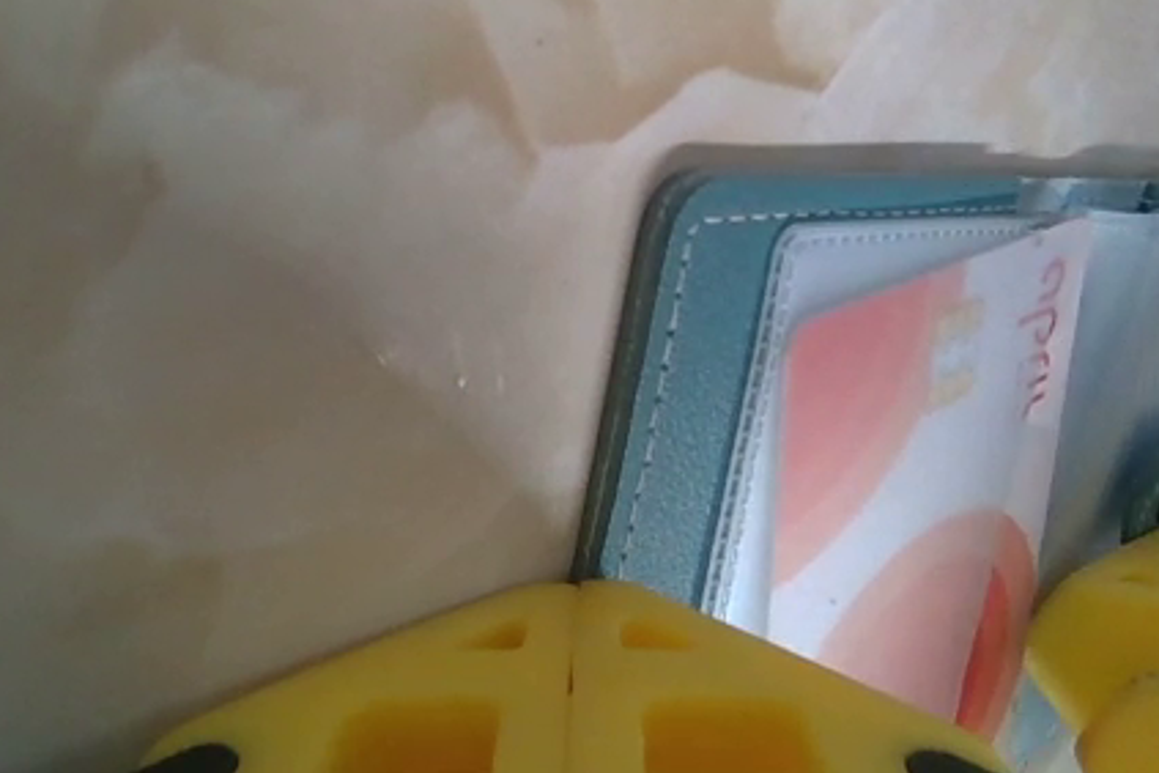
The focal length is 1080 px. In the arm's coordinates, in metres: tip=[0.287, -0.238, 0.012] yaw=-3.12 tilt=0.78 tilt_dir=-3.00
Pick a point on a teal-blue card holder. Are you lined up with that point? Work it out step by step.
Teal-blue card holder: pixel (661, 396)
Going straight down, the gripper lands at: (563, 628)
Error right in the picture ≈ 0.006 m
Error up in the picture ≈ 0.022 m
Picture right, in the arm's axes = (cos(yaw), sin(yaw)) = (cos(-3.12), sin(-3.12)) = (-1.000, -0.022)
Picture up, in the arm's axes = (-sin(yaw), cos(yaw)) = (0.022, -1.000)
Move = error right * picture right + error up * picture up = 0.006 * (-1.000, -0.022) + 0.022 * (0.022, -1.000) = (-0.006, -0.022) m
Goal = tip + move = (0.287, -0.238) + (-0.006, -0.022) = (0.281, -0.260) m
Distance to move = sqrt((-0.006)^2 + (-0.022)^2) = 0.023 m
Lined up (within 0.02 m)? 0.023 >= 0.02, so no
